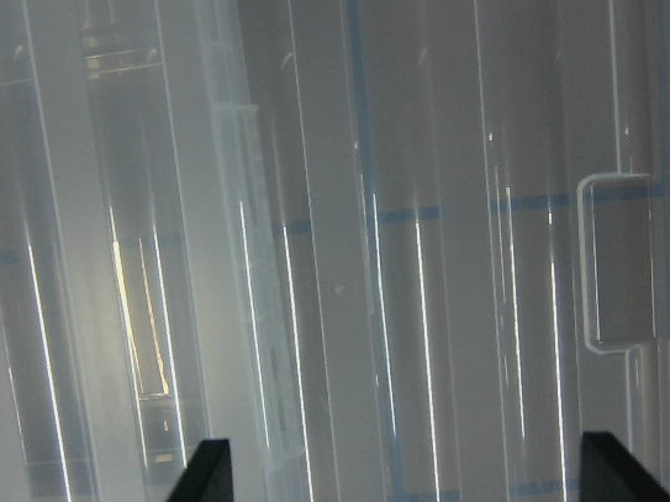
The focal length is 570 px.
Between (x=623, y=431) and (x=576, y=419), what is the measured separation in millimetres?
41

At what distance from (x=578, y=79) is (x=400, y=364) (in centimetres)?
26.4

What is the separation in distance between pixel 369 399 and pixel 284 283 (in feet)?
0.388

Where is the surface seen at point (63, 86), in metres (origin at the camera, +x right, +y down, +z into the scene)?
(-0.156, -0.095, 0.336)

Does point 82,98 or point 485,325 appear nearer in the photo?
point 82,98

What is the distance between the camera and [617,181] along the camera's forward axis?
0.441m

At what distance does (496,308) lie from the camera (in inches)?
18.04

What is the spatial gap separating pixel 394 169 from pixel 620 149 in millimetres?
177

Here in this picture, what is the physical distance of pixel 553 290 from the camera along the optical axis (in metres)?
0.454

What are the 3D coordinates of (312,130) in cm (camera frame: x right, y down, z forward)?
(-1.7, -9.4, 44.6)

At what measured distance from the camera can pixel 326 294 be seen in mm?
462

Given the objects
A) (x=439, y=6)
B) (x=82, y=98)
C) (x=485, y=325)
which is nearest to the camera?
(x=82, y=98)

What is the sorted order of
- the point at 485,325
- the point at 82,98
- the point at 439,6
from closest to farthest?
the point at 82,98 < the point at 439,6 < the point at 485,325

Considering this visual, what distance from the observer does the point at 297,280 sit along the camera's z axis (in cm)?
46.2

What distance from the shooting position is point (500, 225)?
449 millimetres

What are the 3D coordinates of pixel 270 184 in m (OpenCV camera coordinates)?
(-0.050, -0.052, 0.453)

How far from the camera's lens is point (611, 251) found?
448 millimetres

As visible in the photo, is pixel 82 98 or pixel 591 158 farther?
pixel 591 158

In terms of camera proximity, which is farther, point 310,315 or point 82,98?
point 310,315

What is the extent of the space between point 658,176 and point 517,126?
0.390 ft

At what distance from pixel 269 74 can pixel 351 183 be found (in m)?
0.104

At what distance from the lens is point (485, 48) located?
43.2cm

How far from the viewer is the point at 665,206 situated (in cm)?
44.2
